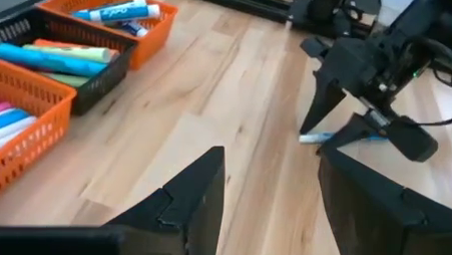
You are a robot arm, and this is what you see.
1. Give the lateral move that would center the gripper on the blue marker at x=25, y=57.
That's 25.0 centimeters left.
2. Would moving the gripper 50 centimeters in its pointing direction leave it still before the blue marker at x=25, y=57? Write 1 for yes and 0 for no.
0
